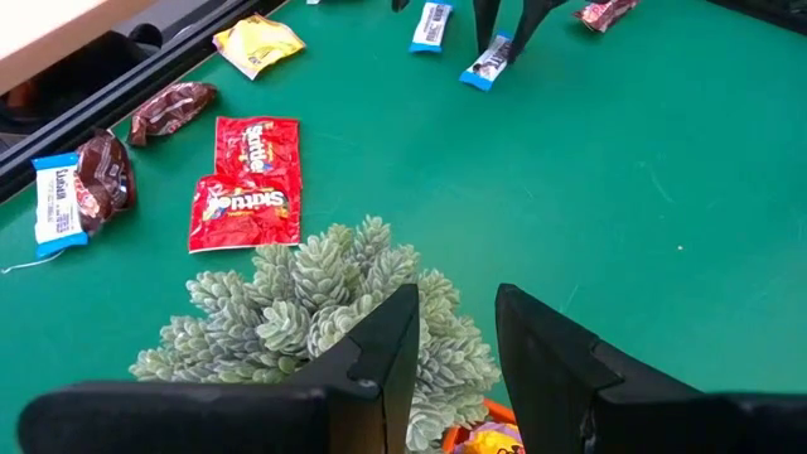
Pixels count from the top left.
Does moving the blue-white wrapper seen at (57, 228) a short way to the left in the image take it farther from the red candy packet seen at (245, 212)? yes
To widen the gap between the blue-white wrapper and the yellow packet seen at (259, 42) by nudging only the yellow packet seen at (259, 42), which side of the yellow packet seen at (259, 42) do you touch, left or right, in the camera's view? left
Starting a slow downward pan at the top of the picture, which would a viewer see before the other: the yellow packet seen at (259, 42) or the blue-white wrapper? the yellow packet
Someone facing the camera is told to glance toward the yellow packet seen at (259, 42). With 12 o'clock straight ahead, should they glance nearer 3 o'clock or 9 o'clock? 3 o'clock
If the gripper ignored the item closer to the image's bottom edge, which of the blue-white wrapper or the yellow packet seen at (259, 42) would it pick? the yellow packet
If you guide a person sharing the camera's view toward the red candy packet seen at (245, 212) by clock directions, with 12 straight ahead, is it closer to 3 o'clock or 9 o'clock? 9 o'clock
